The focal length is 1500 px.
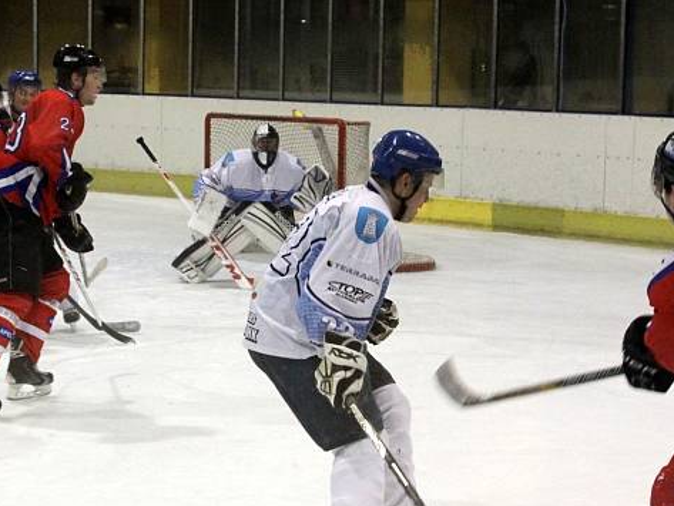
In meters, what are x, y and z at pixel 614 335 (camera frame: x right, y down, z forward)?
(1.18, 0.35, 6.33)

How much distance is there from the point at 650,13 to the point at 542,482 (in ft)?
24.2

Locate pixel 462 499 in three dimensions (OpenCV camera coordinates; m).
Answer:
(0.32, 0.63, 3.79)

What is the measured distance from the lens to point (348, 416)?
3.04 meters

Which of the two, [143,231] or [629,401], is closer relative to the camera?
[629,401]

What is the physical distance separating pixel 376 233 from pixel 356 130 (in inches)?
264

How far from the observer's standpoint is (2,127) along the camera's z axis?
613 cm

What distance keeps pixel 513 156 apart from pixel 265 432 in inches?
253

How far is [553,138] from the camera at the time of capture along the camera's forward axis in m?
10.4

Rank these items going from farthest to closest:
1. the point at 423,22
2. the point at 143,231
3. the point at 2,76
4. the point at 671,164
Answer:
the point at 2,76, the point at 423,22, the point at 143,231, the point at 671,164

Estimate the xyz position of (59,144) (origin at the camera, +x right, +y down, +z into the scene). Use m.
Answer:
(-0.88, -0.34, 4.82)

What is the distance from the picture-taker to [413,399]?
5.03m

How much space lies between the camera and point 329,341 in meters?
2.89

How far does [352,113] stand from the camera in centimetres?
1190

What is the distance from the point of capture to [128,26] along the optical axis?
1390 cm

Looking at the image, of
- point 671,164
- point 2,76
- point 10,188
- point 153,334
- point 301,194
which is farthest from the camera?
point 2,76

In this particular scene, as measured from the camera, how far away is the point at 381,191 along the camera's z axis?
2998 mm

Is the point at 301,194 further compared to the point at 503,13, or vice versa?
the point at 503,13

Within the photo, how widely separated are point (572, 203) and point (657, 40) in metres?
1.43

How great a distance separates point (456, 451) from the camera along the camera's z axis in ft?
14.1

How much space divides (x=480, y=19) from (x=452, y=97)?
2.13 ft

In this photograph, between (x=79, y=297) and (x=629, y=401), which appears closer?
(x=629, y=401)

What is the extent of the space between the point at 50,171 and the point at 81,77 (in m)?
0.34
